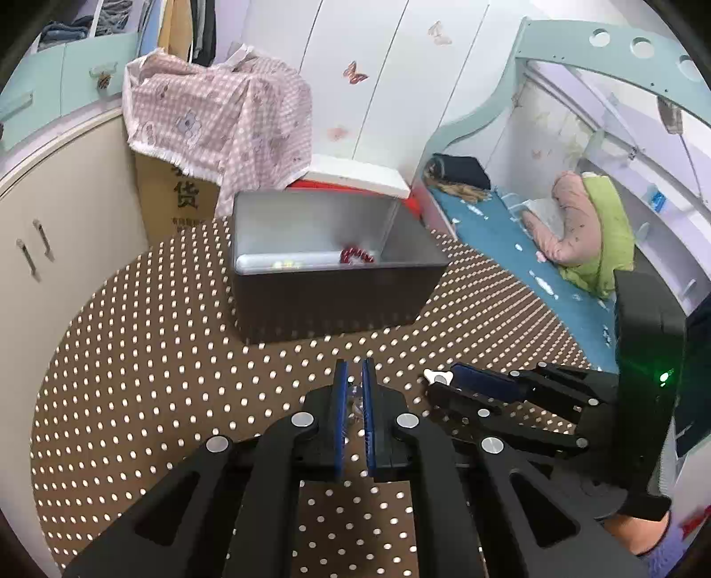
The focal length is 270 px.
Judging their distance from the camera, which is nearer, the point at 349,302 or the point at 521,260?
the point at 349,302

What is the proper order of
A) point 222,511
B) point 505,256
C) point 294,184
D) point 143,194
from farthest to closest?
point 294,184, point 505,256, point 143,194, point 222,511

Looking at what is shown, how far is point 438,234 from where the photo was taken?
35.7cm

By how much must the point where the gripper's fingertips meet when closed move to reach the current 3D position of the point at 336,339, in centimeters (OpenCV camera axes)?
(-1.5, -0.4, 7.3)

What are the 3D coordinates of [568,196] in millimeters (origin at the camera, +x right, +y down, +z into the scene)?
(1132, -542, 1073)

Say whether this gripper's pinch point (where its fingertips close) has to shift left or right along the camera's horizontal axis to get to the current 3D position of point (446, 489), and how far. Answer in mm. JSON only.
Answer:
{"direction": "right", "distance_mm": 20}

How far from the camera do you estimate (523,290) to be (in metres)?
0.325

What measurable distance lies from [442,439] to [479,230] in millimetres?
1209

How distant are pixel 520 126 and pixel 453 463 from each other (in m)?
1.892

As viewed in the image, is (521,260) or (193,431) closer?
(193,431)

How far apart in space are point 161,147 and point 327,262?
30.92 inches

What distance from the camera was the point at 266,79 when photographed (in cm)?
59.4

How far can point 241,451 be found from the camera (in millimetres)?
66

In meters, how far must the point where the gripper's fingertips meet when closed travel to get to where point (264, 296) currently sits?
0.066

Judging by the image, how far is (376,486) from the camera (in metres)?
0.136

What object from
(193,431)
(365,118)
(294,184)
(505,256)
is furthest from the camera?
(365,118)

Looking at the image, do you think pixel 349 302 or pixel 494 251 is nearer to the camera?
pixel 349 302

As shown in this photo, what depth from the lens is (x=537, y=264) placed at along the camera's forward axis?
1.081m

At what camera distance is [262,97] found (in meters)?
0.612

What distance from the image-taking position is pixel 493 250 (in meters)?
1.017

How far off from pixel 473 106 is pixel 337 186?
0.947m

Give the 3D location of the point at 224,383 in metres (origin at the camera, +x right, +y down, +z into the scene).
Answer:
(-0.085, 0.055, 0.157)

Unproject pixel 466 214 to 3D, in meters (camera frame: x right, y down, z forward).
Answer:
(0.521, -0.399, 1.192)

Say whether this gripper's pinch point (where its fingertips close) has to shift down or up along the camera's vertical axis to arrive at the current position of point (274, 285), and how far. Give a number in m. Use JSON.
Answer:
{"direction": "up", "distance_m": 0.042}

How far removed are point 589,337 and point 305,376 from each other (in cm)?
119.6

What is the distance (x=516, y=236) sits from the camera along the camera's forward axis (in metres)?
1.211

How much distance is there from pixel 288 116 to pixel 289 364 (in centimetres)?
105.1
